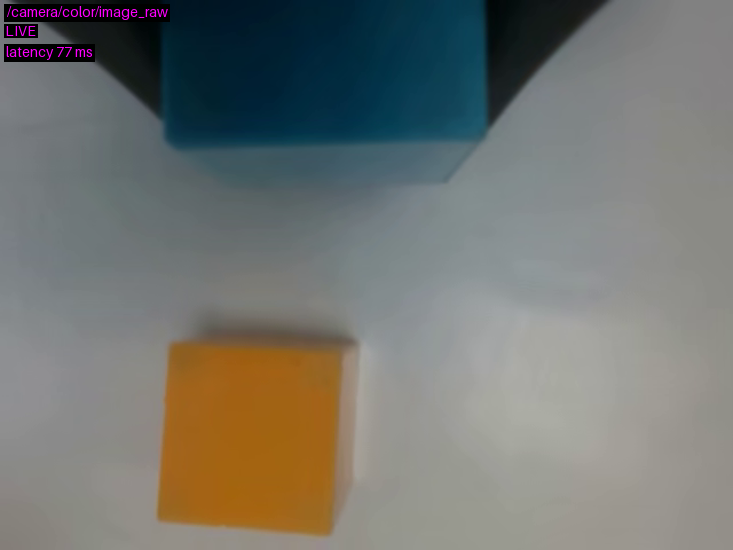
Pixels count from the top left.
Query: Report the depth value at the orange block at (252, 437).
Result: Approximately 16.0 cm
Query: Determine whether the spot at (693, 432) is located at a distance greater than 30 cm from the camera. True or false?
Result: False
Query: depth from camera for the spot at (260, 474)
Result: Approximately 15.9 cm
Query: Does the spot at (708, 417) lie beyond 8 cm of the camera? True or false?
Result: True
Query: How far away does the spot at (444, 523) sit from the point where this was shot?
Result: Approximately 20.4 cm
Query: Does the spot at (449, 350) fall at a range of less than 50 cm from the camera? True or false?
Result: True
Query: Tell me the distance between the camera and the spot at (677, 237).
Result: Approximately 19.5 cm
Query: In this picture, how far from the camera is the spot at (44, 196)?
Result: Approximately 21.3 cm
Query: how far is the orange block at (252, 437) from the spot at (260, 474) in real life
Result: Approximately 0.9 cm
